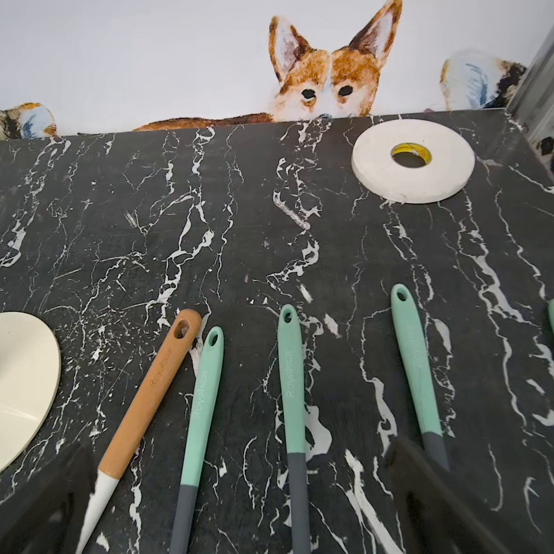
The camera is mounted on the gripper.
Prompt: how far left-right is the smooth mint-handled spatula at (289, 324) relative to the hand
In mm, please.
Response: 37 mm to the right

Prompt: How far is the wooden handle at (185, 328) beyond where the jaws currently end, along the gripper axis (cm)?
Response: ~15.7 cm

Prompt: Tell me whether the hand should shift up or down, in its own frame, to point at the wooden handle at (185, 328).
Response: down

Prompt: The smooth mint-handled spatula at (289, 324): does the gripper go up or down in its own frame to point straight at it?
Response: down

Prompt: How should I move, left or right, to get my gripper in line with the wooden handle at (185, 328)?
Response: left

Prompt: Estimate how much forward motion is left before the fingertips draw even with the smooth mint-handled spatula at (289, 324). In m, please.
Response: ~0.148 m

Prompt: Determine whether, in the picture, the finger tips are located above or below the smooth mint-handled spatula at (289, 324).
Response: below

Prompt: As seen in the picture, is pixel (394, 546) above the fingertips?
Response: no

